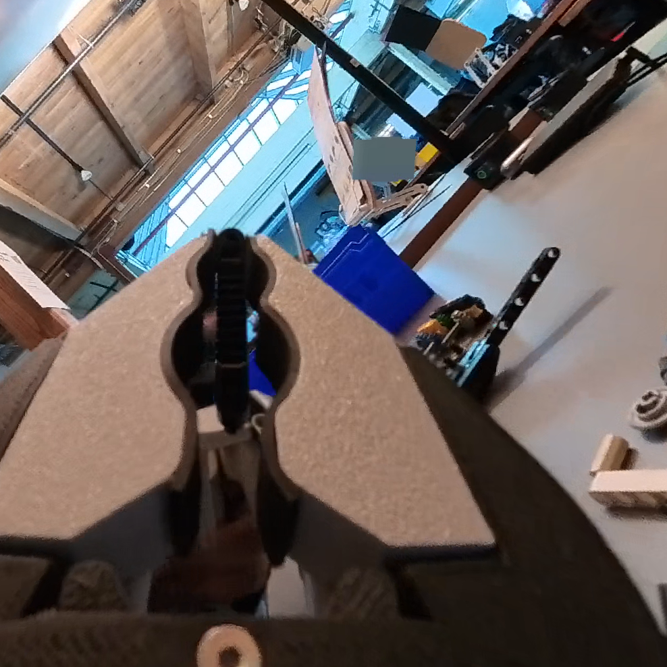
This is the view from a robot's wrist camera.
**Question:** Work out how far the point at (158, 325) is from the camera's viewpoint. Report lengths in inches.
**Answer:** Approximately 3.7 inches.

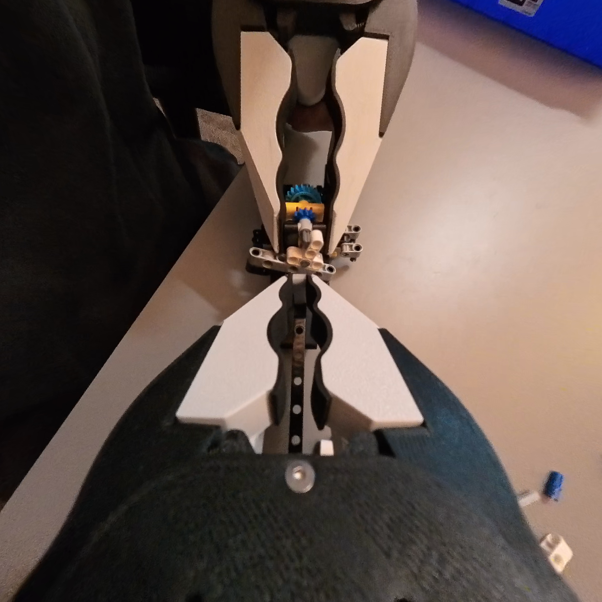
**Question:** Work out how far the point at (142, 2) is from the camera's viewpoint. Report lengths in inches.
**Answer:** Approximately 9.3 inches.

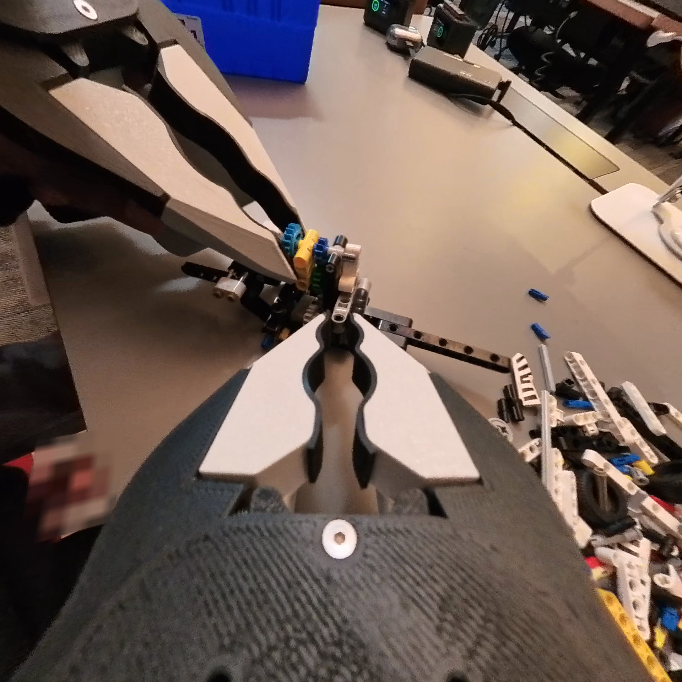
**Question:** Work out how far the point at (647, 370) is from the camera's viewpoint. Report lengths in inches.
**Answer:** Approximately 9.4 inches.

